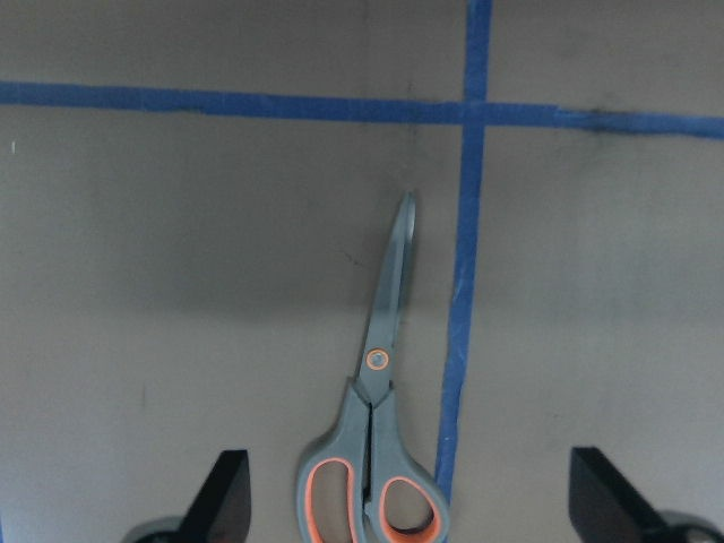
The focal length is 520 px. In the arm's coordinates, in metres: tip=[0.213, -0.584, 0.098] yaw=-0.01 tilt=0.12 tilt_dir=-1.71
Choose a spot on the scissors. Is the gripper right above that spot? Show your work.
Scissors: pixel (365, 444)
Spot straight below the gripper: (393, 346)
Error right in the image ≈ -0.013 m
Error up in the image ≈ -0.052 m
Image right, in the arm's axes = (cos(yaw), sin(yaw)) = (cos(-0.01), sin(-0.01)) = (1.000, -0.010)
Image up, in the arm's axes = (-sin(yaw), cos(yaw)) = (0.010, 1.000)
Move = error right × image right + error up × image up = -0.013 × (1.000, -0.010) + (-0.052) × (0.010, 1.000) = (-0.014, -0.052) m
New position = tip + move = (0.213, -0.584) + (-0.014, -0.052) = (0.199, -0.636) m
Distance to move = √((-0.014)² + (-0.052)²) = 0.054 m
Lined up (within 0.02 m)? 0.054 ≥ 0.02, so no
